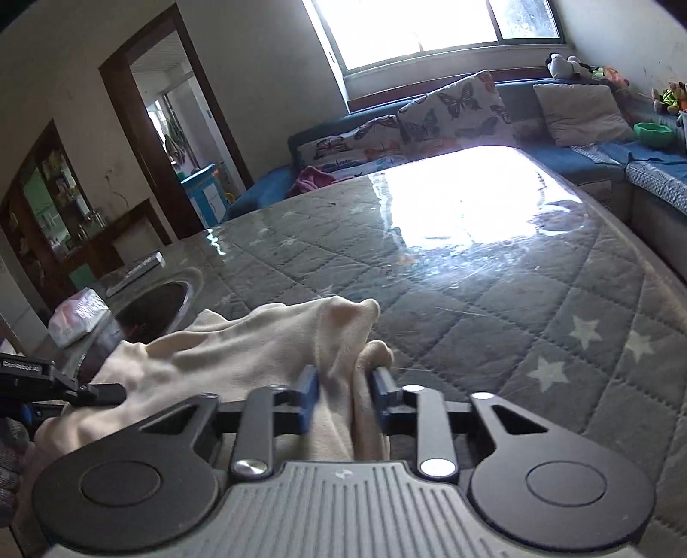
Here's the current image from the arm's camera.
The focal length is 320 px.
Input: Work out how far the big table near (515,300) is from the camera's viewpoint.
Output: 19.4 cm
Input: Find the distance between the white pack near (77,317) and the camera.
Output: 42.7 cm
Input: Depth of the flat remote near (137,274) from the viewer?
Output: 58.6 cm
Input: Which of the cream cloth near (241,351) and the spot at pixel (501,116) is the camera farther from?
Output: the spot at pixel (501,116)
